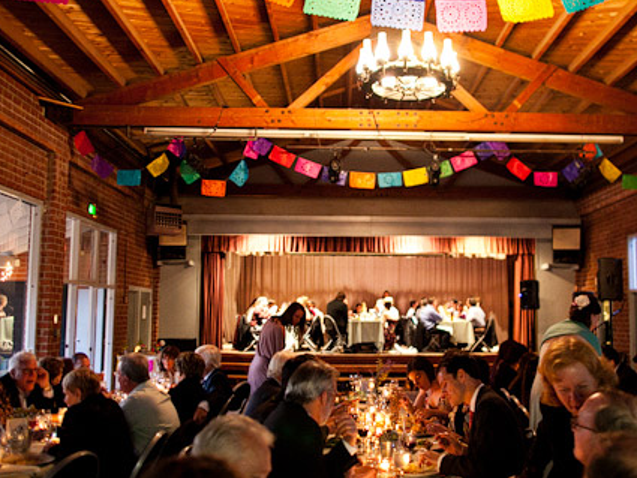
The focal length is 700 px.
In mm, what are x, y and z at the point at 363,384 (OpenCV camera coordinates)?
(409, 1317, 6294)

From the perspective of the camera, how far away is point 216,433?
1.97 metres

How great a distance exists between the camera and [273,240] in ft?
43.4

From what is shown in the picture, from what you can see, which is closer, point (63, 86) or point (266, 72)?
point (63, 86)

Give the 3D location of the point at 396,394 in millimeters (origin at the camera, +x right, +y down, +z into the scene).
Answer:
(719, 1437, 6383)

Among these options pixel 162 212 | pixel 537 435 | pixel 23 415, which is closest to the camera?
pixel 537 435

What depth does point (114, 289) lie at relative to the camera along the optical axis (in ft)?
35.3

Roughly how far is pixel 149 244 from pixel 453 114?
22.7 feet

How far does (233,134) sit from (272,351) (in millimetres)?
2706

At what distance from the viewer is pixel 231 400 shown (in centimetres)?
556

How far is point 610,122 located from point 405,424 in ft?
16.5

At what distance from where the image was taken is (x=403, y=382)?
12.2 m

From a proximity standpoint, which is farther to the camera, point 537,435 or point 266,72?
point 266,72

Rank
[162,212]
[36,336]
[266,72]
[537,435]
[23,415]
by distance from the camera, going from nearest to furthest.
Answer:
[537,435] → [23,415] → [36,336] → [266,72] → [162,212]

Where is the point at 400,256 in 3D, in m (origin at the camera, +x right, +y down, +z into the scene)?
(1.95, 0.43, 16.38)

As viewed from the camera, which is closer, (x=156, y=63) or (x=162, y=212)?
(x=156, y=63)

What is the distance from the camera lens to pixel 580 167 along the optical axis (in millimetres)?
9802

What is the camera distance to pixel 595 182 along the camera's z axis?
38.5 feet

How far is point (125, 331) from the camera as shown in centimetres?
1111

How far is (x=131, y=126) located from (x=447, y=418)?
479 cm

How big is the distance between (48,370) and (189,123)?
3103mm

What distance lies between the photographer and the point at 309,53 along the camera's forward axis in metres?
7.80

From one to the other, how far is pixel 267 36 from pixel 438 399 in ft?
14.5
